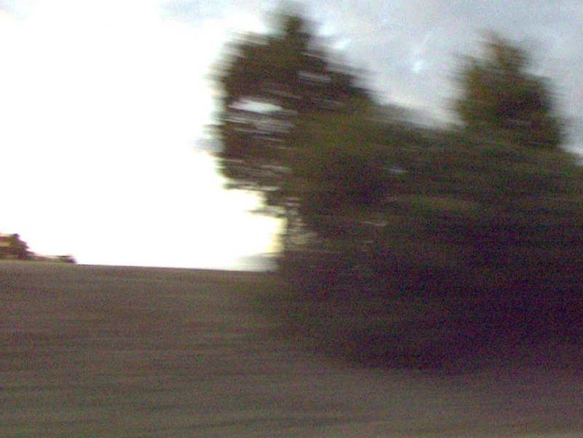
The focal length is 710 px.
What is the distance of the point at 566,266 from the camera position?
10.3m

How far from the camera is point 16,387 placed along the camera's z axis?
309 inches

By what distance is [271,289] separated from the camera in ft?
35.6

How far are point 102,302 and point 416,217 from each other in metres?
4.46

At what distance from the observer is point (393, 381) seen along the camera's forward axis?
9.48m

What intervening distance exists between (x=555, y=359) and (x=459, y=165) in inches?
128

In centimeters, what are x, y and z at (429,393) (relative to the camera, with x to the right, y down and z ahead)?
(182, 221, 917)

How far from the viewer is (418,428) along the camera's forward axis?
7894mm

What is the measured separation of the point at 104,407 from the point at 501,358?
18.9 ft

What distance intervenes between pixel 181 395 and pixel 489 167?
5.75 meters

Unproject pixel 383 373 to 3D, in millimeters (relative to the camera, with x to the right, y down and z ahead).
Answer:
(1263, 2024, 9608)

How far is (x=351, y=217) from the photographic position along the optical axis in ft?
37.4

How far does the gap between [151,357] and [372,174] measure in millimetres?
3995

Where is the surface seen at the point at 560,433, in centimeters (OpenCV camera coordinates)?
(300, 229, 747)

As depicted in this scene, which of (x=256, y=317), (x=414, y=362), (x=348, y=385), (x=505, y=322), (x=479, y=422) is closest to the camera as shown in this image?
(x=479, y=422)

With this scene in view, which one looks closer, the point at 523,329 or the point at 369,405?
the point at 369,405

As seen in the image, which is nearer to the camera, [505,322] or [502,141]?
[502,141]

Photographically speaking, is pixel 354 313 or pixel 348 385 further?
pixel 354 313

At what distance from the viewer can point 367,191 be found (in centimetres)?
1202

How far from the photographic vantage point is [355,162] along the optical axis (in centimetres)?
1057

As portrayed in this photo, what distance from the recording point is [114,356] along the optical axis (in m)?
8.93

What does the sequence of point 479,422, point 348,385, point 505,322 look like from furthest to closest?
point 505,322 → point 348,385 → point 479,422

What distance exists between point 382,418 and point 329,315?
85.7 inches
